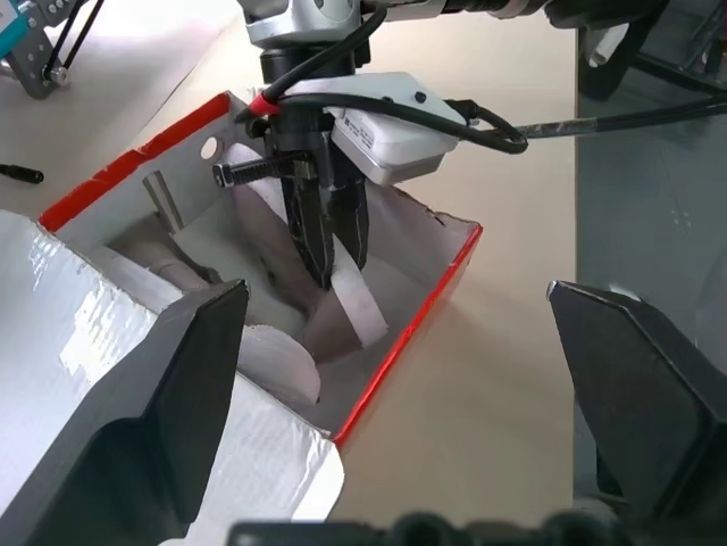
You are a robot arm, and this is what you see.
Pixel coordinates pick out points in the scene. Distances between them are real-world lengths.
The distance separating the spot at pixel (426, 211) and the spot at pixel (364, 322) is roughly 2.9 inches.
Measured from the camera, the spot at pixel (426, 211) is 10.0 inches away.
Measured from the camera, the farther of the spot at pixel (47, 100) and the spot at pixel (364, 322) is the spot at pixel (47, 100).
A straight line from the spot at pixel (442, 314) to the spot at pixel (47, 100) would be 14.6 inches long.
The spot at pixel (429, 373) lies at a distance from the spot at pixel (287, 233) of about 4.8 inches.
